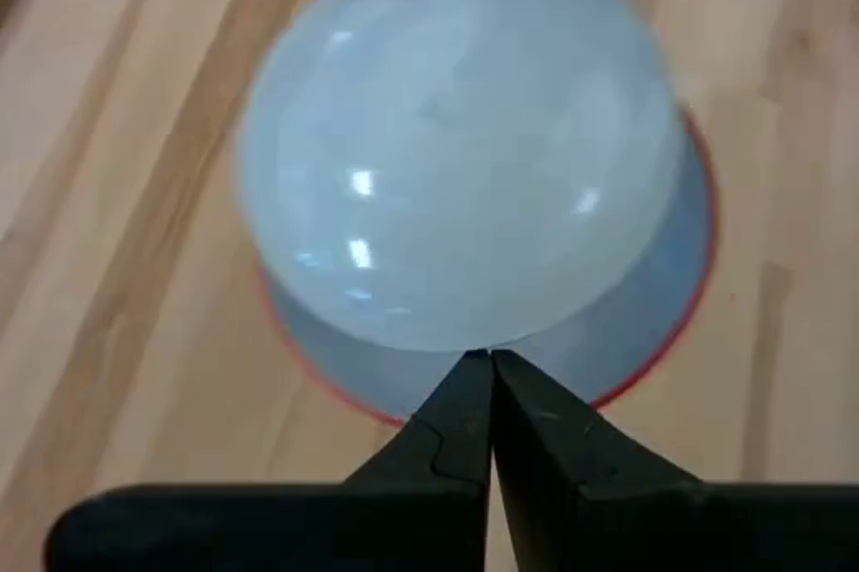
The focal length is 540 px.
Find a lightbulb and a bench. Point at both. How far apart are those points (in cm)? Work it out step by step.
Lightbulb: pixel (463, 158), depth ≈ 10.6 cm
Bench: pixel (57, 274), depth ≈ 23.8 cm
Offset across the image ≈ 17.8 cm
Depth offset = 23.8 − 10.6 = 13.2 cm
Straight-line distance = √(offset across the image² + depth offset²) = √(17.8² + 13.2²) = 22.2 cm
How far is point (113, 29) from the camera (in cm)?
26.8
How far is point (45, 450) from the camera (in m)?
0.221
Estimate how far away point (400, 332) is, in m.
0.102
